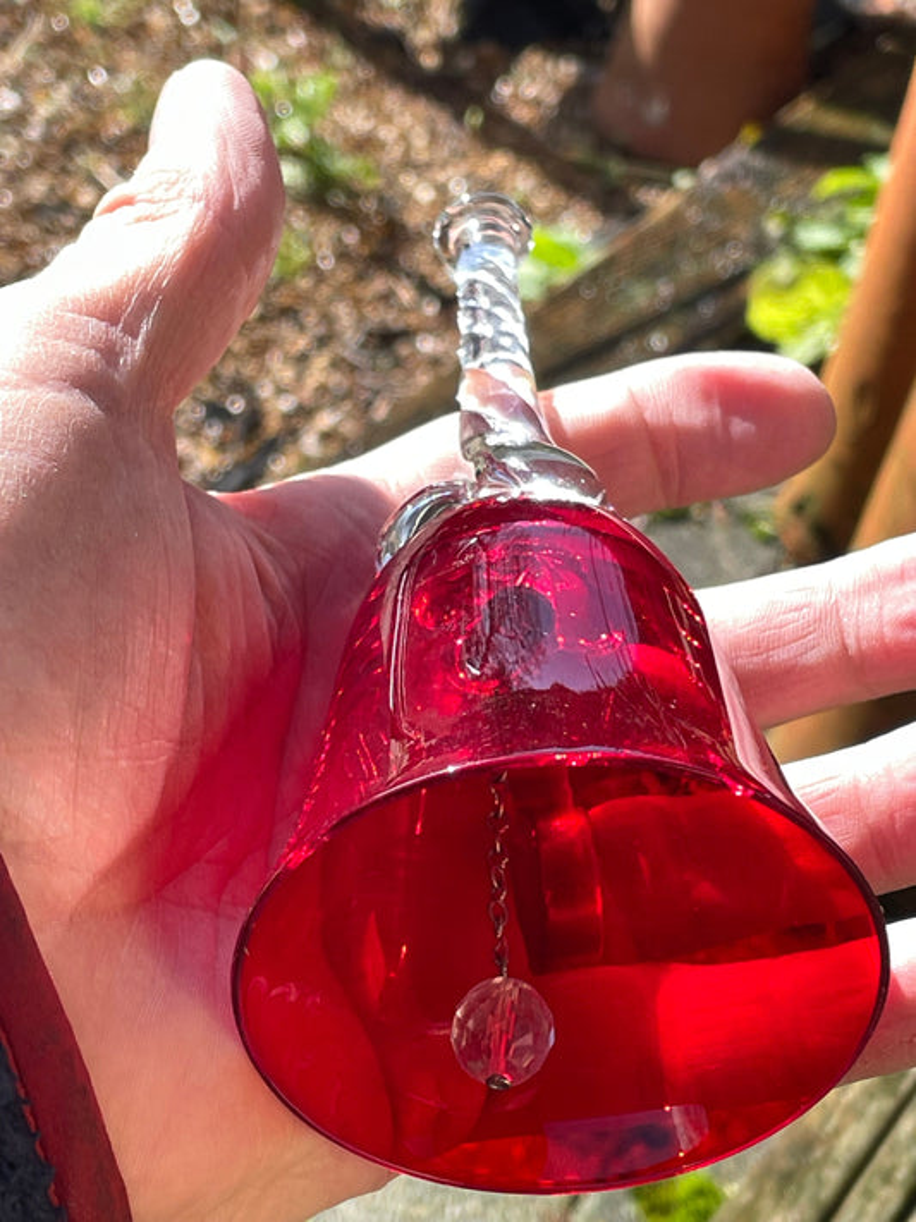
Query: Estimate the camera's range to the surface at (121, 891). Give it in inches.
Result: 12.1 in
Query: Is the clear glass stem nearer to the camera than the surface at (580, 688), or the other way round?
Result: The surface at (580, 688)
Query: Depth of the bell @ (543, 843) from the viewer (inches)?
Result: 11.7 in
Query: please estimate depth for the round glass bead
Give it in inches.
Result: 11.1 in
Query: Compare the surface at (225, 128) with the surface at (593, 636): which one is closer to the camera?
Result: The surface at (593, 636)
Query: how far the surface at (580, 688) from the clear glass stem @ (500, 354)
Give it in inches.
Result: 3.2 in
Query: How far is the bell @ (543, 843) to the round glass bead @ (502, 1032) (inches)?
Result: 1.1 in
